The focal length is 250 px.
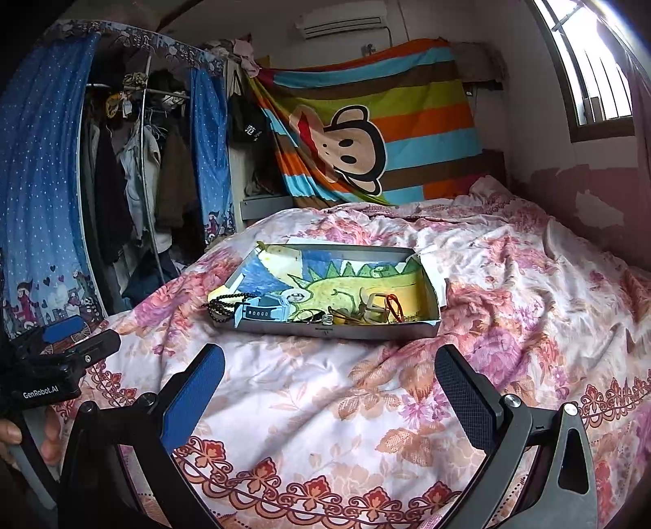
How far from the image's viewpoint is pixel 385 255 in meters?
0.53

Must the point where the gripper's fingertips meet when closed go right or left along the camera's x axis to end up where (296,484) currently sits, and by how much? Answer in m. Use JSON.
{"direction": "left", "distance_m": 0.024}

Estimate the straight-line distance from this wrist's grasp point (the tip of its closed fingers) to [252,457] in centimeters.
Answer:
13.0

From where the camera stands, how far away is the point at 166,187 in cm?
93.1

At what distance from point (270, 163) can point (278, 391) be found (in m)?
1.59

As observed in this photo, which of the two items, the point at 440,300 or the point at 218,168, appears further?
the point at 218,168

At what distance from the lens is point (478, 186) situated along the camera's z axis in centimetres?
133.3

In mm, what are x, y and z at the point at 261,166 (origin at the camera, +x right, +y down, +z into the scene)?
(-461, -749, 1581)

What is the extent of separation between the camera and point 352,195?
1547 mm

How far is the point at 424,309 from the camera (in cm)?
38.1

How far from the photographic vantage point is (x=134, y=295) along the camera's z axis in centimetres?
97.0

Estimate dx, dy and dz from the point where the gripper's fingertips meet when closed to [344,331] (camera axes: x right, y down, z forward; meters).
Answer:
(0.022, 0.041, 0.201)

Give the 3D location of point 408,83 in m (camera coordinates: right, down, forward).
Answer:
(0.576, -1.361, 1.323)

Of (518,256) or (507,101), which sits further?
(507,101)

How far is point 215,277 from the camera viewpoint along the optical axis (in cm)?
53.9

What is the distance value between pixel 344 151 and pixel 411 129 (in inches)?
20.01

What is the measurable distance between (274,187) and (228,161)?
0.36 m

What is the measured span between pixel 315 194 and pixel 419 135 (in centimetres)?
86.1

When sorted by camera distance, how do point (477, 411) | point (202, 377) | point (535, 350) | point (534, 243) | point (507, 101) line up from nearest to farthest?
1. point (477, 411)
2. point (202, 377)
3. point (535, 350)
4. point (534, 243)
5. point (507, 101)

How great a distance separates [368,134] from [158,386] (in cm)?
175.7

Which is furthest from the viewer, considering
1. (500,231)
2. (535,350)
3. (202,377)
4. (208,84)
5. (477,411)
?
(208,84)

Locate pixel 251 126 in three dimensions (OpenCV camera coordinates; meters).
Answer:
(-0.460, -0.901, 1.278)

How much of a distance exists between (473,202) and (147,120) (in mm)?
1957

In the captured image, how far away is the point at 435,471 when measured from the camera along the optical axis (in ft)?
0.47

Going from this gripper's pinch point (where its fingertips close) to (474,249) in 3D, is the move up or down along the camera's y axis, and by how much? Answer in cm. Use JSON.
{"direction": "up", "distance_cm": 10.8}

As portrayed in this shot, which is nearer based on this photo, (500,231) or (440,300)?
(440,300)

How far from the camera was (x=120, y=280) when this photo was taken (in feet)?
3.40
